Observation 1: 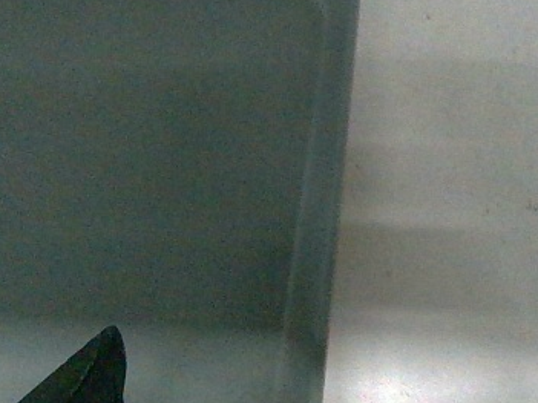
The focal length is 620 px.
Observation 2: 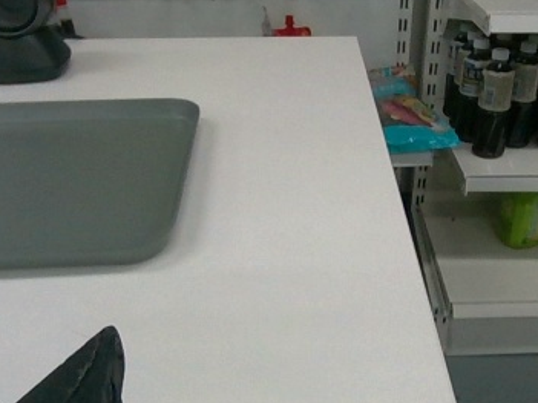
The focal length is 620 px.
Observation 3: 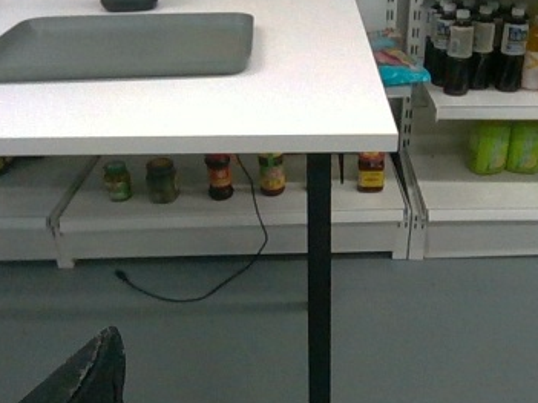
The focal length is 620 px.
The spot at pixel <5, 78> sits 78 centimeters from the camera.
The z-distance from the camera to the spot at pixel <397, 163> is 185 centimeters.
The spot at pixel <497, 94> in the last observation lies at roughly 155 centimeters from the camera.
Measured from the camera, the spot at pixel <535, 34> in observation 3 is 151 centimeters away.
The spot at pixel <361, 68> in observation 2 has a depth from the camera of 74 centimeters.
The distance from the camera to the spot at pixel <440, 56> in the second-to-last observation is 139 centimeters.
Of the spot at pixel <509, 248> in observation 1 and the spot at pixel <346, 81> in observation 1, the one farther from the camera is the spot at pixel <346, 81> in observation 1.
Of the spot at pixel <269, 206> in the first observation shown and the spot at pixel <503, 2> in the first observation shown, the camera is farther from the spot at pixel <503, 2> in the first observation shown.
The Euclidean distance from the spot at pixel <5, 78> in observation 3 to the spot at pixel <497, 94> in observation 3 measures 120 centimeters.
